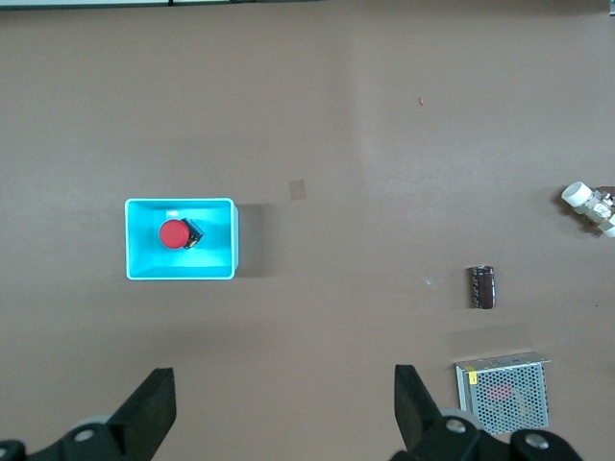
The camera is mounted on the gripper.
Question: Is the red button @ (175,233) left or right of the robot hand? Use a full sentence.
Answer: With respect to the fingers, the red button @ (175,233) is located on the left.

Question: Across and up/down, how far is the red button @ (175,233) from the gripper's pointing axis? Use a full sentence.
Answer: The alignment correction needed for the red button @ (175,233) in the tool frame is 16.4 centimetres to the left and 3.5 centimetres up.

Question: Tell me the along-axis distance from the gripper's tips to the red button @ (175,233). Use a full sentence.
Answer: Along the tool axis, the red button @ (175,233) sits beyond the tool tip by 31.9 centimetres.

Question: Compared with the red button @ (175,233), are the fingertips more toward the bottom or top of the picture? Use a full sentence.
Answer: The fingertips are nearer the bottom of the picture than the red button @ (175,233).

